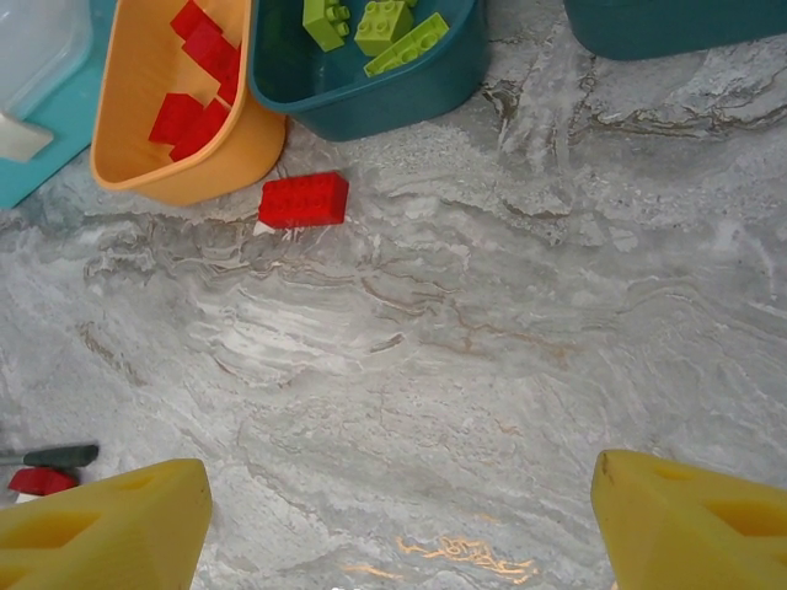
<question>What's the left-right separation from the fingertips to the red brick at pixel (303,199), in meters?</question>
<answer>left by 0.064 m</answer>
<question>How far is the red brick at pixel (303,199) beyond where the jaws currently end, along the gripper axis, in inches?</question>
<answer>10.3 in</answer>
